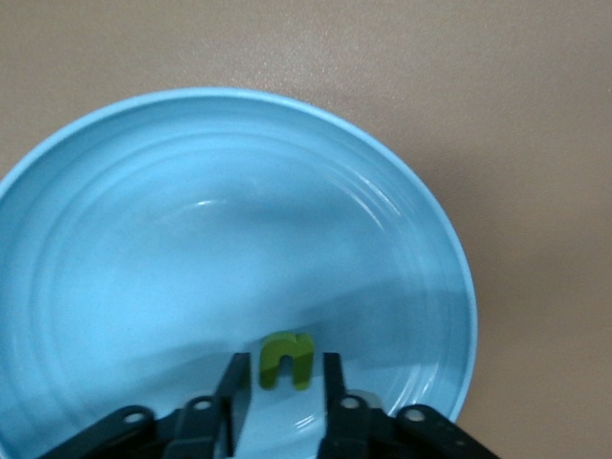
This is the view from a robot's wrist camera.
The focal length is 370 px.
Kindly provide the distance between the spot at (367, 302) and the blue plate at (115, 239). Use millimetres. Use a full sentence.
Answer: The blue plate at (115, 239) lies at a distance from the spot at (367, 302) of about 108 millimetres.
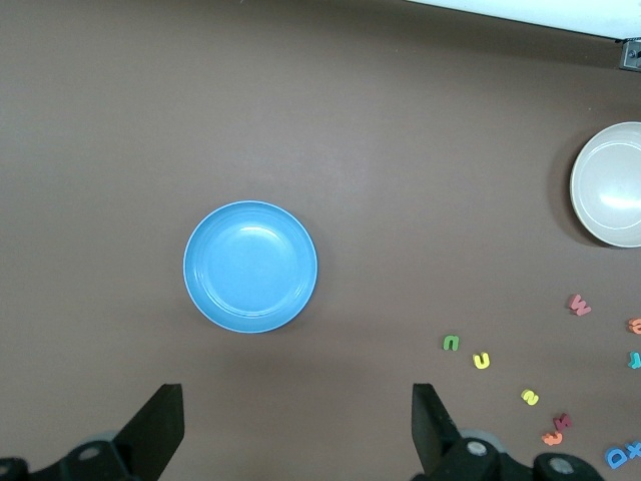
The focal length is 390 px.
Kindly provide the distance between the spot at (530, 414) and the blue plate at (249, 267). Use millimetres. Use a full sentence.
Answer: The blue plate at (249, 267) lies at a distance from the spot at (530, 414) of about 520 millimetres.
